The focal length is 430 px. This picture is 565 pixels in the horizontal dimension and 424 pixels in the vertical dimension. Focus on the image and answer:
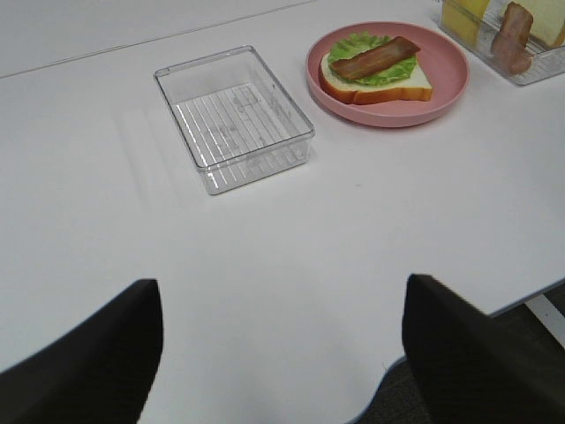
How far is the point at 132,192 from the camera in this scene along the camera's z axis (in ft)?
1.568

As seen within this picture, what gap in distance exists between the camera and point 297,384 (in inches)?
13.49

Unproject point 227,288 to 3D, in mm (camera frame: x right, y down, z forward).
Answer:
(-49, 87, 399)

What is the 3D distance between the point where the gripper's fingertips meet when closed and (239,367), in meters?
0.258

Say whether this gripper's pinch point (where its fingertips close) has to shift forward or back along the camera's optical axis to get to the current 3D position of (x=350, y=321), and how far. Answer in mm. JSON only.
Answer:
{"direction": "forward", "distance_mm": 254}

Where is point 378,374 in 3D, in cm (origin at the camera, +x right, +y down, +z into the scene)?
(7.7, 14.4, 34.6)

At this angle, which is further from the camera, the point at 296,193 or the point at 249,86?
the point at 249,86

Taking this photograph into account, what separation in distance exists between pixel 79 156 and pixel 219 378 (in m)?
0.315

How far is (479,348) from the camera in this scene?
0.082 meters

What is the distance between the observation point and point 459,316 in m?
0.093

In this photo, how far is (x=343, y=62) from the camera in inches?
22.47

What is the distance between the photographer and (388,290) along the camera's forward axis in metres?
0.394

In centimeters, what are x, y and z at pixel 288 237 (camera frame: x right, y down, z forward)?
(0.7, 4.4, 43.4)

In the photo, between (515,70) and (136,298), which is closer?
(136,298)

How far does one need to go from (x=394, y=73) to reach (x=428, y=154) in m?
0.122

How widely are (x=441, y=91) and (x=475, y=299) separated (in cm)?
28.9

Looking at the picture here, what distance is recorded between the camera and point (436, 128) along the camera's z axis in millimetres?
531

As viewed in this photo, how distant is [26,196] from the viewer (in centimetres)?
47.8

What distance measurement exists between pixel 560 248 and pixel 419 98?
0.784 ft

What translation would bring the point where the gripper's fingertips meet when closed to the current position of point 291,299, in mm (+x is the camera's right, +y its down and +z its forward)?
(10, 64, 269)

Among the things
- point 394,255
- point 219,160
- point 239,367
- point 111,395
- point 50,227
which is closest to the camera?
point 111,395

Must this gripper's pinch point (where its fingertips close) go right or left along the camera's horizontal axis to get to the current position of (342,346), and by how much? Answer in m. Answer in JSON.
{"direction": "right", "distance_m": 0.051}

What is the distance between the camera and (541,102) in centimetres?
55.8

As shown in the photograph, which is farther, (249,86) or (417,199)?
(249,86)

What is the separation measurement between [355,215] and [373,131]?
0.438 ft

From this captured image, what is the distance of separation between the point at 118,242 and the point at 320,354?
225 millimetres

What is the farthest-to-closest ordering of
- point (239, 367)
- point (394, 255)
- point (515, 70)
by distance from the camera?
point (515, 70) > point (394, 255) > point (239, 367)
